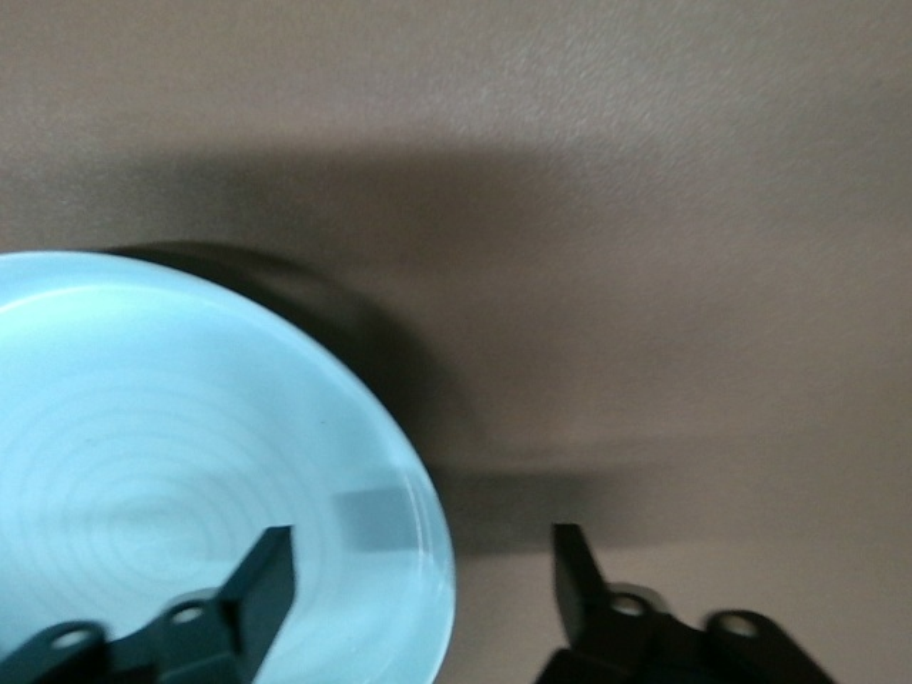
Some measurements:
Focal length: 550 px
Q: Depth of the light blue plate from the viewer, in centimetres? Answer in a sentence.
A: The camera is separated from the light blue plate by 15.7 centimeters.
